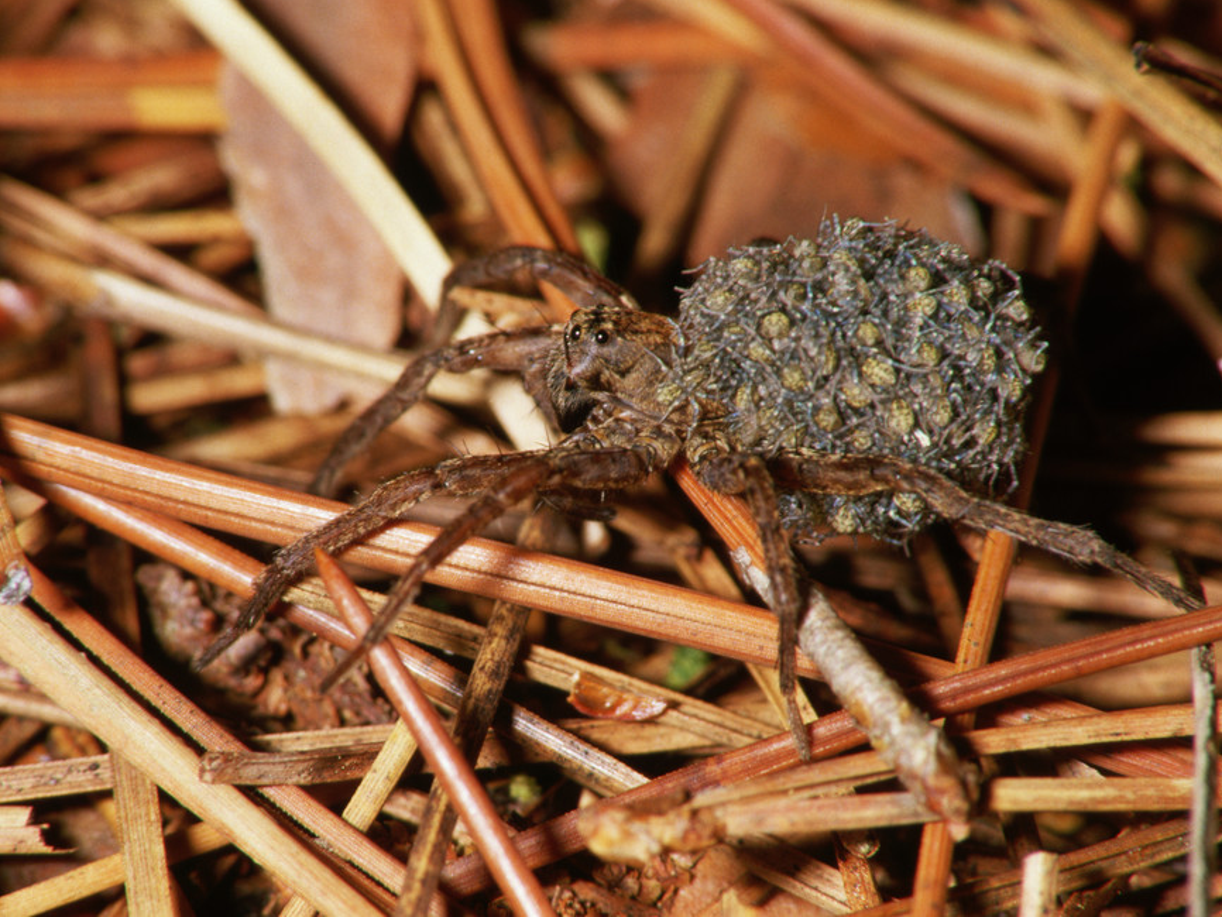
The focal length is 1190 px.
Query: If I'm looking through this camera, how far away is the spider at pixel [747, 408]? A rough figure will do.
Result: Approx. 5 cm.
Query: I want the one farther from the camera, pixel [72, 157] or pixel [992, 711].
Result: Pixel [72, 157].
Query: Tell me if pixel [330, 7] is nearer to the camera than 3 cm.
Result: No.
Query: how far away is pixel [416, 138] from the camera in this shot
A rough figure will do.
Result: Approx. 7 cm.
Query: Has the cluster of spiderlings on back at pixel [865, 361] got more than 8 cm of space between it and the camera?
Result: No.
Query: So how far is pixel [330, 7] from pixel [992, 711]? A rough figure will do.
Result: Approx. 5 cm.
